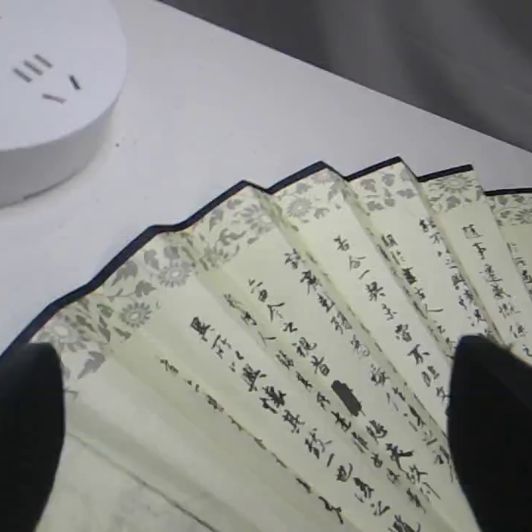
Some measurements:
**What direction, left or right, puts the gripper in line with the folding fan?**
To line up with the folding fan, the gripper must shift right.

**What is the separation between the fingertips and the leaf at x=126, y=270?**
The leaf at x=126, y=270 is located 13.7 cm from the end effector's fingertips.

**how far forward along the gripper's pointing direction is the folding fan relative to the finger tips**
Looking down the gripper's axis, the fingertips are behind the folding fan by 13.7 cm.

